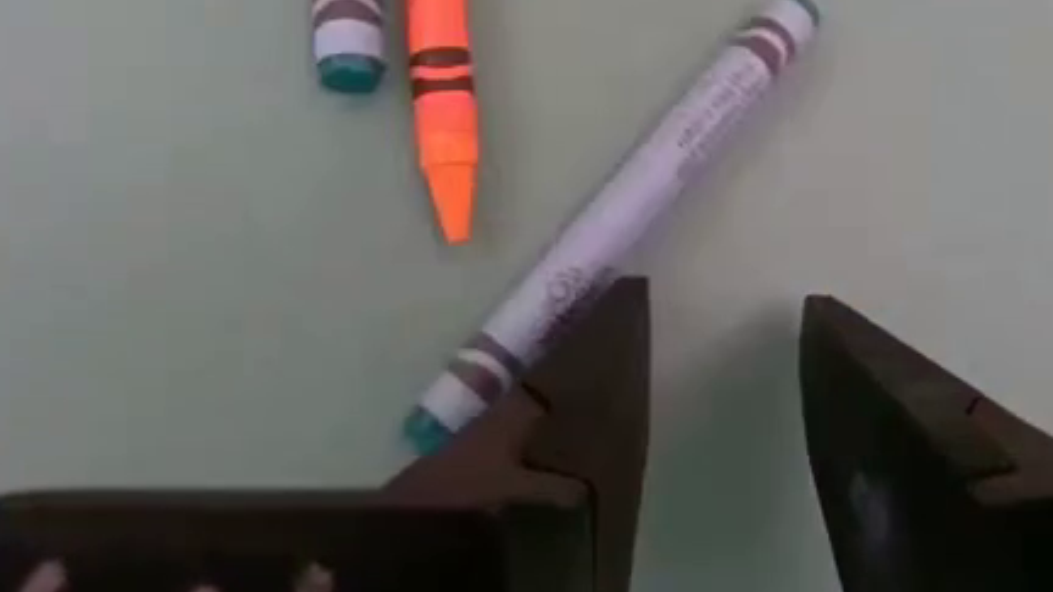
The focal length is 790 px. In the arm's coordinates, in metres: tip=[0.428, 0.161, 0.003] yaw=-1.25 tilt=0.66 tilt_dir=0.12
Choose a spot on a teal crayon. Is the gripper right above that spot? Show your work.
Teal crayon: at (622, 218)
Spot straight below the gripper: (720, 331)
Gap right in the picture ≈ -0.014 m
Gap up in the picture ≈ 0.014 m
Picture right, in the arm's axes = (cos(yaw), sin(yaw)) = (cos(-1.25), sin(-1.25)) = (0.315, -0.949)
Picture up, in the arm's axes = (-sin(yaw), cos(yaw)) = (0.949, 0.315)
Move = gap right × picture right + gap up × picture up = -0.014 × (0.315, -0.949) + 0.014 × (0.949, 0.315) = (0.009, 0.018) m
New position = tip + move = (0.428, 0.161) + (0.009, 0.018) = (0.437, 0.179) m
Distance to move = √(0.009² + 0.018²) = 0.02012 m
Lined up (within 0.02 m)? 0.02012 ≥ 0.02, so no
